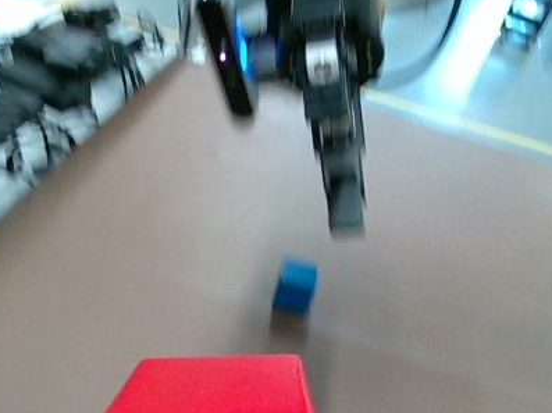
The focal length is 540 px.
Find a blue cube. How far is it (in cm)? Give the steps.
Position in the image: (298, 278)
Edge pixels: (289, 312), (302, 260)
Size in pixels = √((302 - 289)² + (312 - 260)²) = 54 px
Actual size ≈ 7.4 cm
Distance = focal length × actual size / size in pixels = 540 × 7.4 / 54 = 74.0 cm
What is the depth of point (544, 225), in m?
1.094
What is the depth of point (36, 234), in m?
0.763
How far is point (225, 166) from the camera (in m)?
1.003
